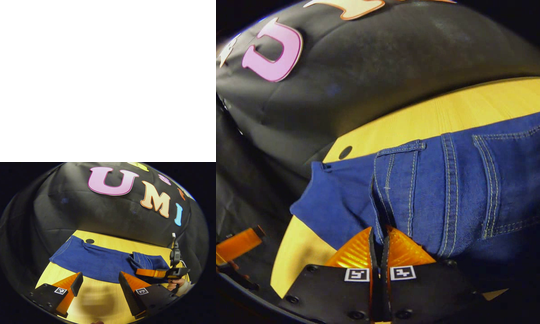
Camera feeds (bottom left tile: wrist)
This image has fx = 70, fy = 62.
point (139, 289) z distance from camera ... 6.3 centimetres
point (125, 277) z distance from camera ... 11.0 centimetres
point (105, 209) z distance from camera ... 35.5 centimetres
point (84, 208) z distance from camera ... 34.4 centimetres
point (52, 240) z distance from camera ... 47.4 centimetres
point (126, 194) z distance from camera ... 29.0 centimetres
